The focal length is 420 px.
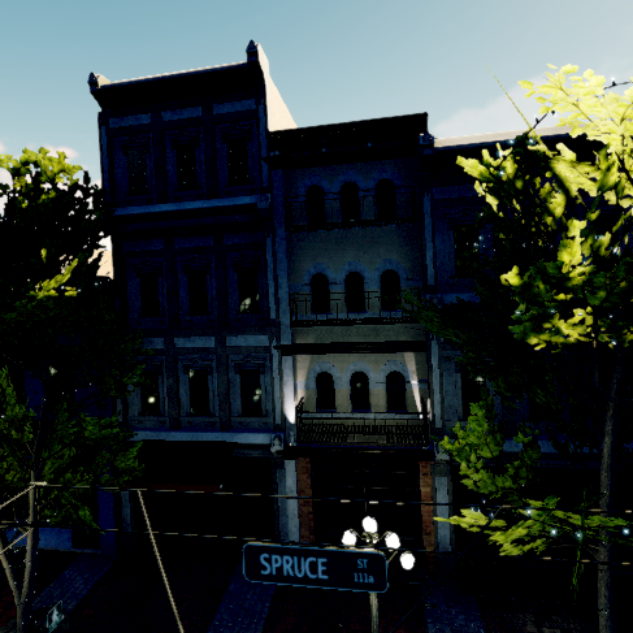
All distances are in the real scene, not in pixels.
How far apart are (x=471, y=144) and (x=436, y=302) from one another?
12.8 ft

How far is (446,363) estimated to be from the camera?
37.3 feet

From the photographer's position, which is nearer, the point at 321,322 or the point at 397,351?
the point at 321,322

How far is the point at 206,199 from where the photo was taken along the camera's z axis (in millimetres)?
11923

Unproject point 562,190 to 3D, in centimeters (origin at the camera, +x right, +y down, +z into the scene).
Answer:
(385, -201, 660)

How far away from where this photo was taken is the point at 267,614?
10.8 meters

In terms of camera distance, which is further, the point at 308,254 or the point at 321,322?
the point at 308,254

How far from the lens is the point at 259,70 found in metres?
10.8

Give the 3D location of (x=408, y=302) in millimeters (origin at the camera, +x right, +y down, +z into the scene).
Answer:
(1759, -301, 8146)

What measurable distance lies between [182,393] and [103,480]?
3150mm

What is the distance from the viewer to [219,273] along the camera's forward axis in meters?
12.2

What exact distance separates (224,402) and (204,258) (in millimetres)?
4338

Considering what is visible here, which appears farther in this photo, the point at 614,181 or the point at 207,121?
the point at 207,121

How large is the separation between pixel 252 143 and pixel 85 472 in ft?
33.3

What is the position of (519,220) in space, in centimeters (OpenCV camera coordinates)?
(329, -159, 686)

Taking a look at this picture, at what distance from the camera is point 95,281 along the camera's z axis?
32.5 ft

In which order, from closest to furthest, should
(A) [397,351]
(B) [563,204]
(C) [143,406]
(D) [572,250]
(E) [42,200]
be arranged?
1. (D) [572,250]
2. (B) [563,204]
3. (E) [42,200]
4. (A) [397,351]
5. (C) [143,406]

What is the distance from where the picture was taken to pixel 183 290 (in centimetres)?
1265

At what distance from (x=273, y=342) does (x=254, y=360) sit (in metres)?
0.81

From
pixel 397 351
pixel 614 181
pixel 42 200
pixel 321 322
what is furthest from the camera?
pixel 397 351

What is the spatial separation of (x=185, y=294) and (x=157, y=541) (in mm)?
7572

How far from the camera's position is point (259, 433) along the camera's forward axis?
12.1 m

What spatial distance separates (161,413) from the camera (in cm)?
1280
